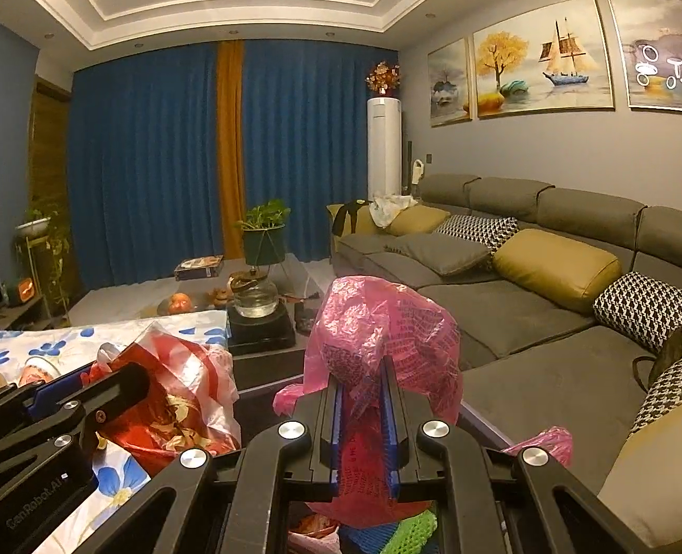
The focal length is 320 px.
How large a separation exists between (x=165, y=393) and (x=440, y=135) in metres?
3.090

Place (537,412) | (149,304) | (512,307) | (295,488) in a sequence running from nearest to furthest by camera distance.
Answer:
(295,488) < (537,412) < (512,307) < (149,304)

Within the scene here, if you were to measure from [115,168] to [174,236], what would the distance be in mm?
1010

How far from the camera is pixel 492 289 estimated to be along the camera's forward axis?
1404 mm

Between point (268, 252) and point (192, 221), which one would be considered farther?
point (192, 221)

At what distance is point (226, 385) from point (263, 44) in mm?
3645

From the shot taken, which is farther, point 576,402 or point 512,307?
point 512,307

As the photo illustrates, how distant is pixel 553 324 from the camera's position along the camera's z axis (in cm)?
103.4

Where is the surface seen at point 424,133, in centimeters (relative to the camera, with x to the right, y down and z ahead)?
(82.0, -145.3, 294.0)

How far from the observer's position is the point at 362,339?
0.108m

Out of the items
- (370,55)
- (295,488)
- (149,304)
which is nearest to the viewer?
(295,488)

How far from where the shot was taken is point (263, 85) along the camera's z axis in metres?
2.833

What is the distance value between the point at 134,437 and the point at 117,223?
349.5 centimetres

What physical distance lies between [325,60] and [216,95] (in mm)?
1202

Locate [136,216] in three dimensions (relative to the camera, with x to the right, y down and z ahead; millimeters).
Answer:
(-2096, -632, 2787)

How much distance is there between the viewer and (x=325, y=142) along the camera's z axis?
3214 millimetres

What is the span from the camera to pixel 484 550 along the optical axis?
0.037 meters

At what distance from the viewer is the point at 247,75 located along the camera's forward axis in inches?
108.19

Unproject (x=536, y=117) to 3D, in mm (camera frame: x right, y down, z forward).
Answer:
(1257, -1065, 1644)

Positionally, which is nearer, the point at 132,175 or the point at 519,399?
the point at 519,399

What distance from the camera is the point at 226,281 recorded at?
1.500 m

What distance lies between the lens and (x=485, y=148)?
2.183 meters

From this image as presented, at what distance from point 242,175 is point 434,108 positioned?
1985 millimetres
